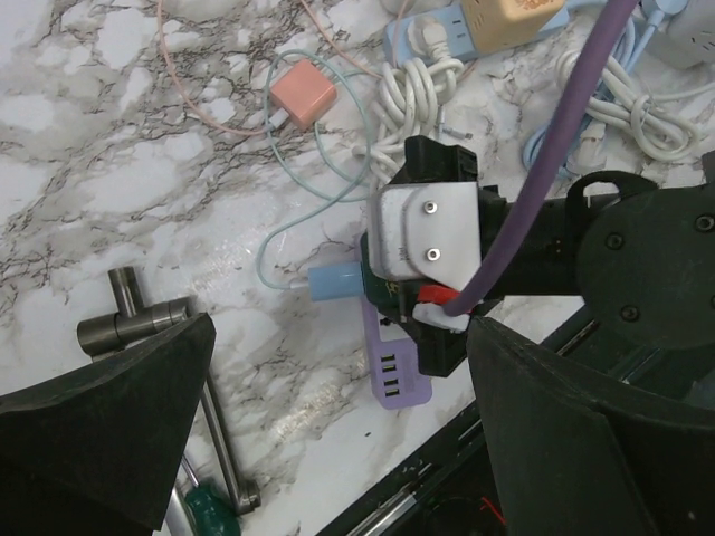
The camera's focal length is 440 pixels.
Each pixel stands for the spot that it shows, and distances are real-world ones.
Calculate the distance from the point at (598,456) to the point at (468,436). about 39.3 centimeters
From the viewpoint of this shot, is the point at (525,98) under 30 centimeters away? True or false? false
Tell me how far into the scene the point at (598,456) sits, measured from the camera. about 7.0 centimeters
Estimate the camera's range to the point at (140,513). about 9.9 centimeters
